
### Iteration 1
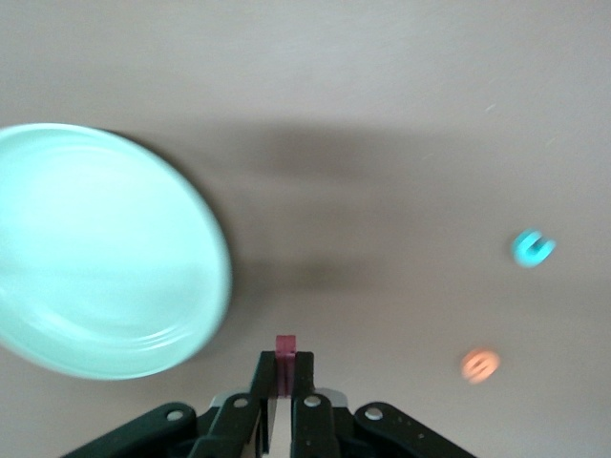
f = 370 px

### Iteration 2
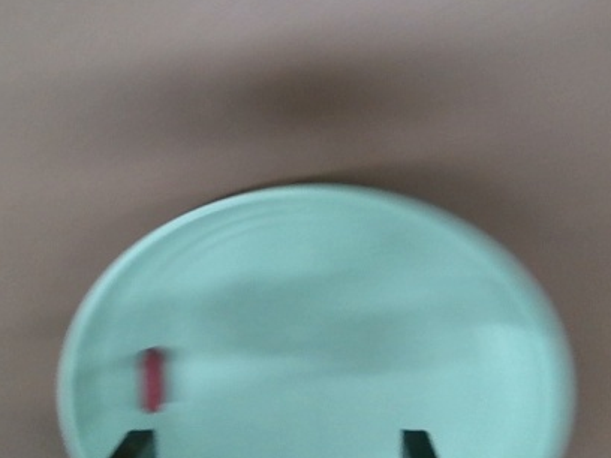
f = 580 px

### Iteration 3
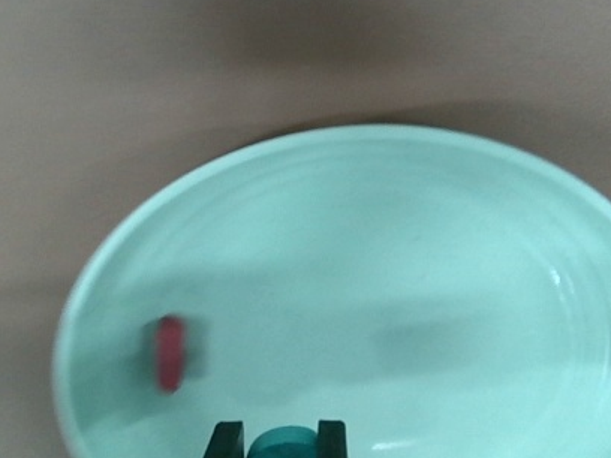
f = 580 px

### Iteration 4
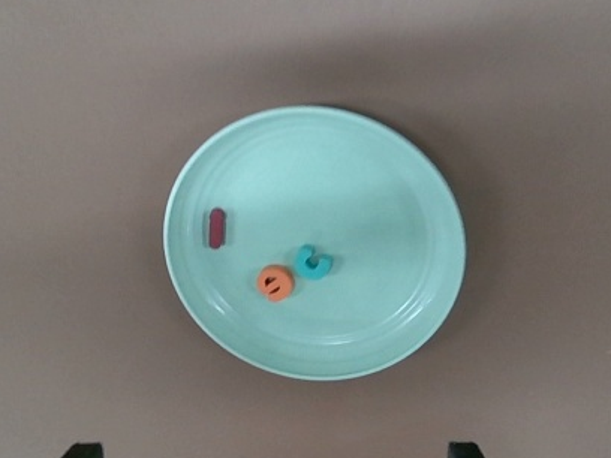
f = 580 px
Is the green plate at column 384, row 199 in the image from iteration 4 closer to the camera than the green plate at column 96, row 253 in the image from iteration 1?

No.

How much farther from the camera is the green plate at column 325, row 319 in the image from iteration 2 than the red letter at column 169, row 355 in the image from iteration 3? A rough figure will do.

4 cm.

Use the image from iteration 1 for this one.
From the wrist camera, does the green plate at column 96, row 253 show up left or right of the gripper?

Left.

